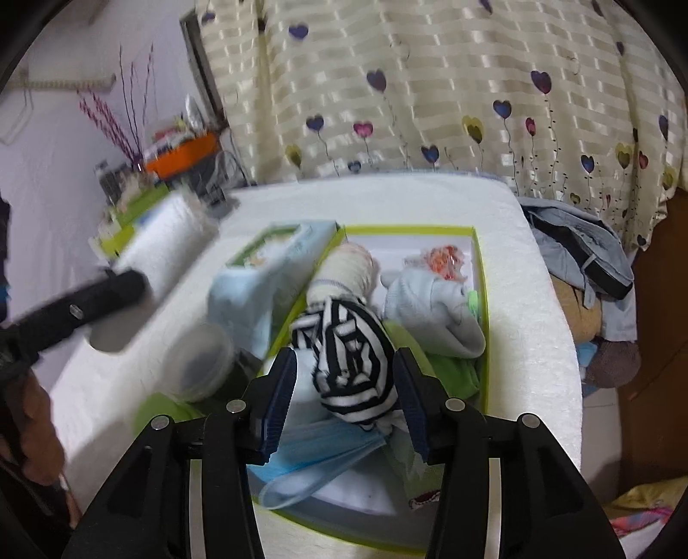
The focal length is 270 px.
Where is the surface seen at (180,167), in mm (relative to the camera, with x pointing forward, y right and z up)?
(696, -540, 403)

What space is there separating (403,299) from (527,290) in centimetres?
14.6

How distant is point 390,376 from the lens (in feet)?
0.41

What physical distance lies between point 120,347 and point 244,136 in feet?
2.21

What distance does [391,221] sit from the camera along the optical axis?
0.36m

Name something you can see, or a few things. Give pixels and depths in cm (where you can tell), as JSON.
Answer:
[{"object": "beige rolled sock", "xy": [344, 271], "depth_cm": 22.2}, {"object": "shallow green-rimmed box", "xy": [480, 275], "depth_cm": 21.0}, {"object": "blue face mask", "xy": [318, 452], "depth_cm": 11.7}, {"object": "black-and-white striped sock", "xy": [348, 357], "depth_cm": 13.2}, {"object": "clear round tub", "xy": [202, 361]}, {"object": "grey-blue sock", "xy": [430, 301], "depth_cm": 16.8}]

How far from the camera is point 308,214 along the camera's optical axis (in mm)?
430

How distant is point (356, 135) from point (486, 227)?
0.46m

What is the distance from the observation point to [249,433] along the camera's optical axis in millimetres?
67

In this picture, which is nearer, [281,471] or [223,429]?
[223,429]

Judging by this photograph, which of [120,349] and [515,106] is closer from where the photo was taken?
[120,349]

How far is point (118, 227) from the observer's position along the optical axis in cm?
52.1

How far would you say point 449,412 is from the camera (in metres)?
0.07

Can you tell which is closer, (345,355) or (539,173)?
(345,355)

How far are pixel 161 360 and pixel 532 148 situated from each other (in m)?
0.87

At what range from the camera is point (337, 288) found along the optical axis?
20.7cm

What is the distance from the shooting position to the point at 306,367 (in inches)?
6.41

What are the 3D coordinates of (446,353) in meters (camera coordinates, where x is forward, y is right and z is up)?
(0.160, 0.068, -0.042)
